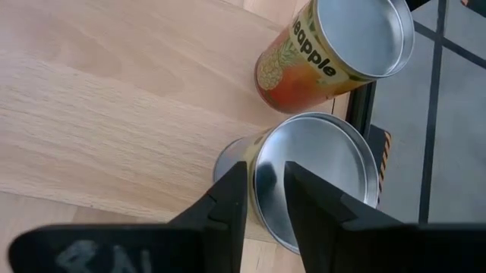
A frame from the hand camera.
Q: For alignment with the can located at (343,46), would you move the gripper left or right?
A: right
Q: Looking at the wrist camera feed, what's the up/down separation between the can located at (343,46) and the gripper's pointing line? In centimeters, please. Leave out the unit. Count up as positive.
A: 5.4
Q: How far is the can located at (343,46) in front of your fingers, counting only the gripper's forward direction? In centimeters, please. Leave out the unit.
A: 5.1
